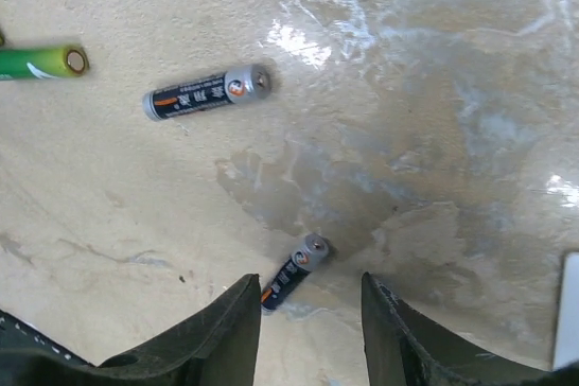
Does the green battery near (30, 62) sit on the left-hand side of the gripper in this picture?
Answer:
Yes.
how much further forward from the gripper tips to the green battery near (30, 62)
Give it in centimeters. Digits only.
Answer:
5.1
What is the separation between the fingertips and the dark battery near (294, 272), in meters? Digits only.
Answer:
0.009
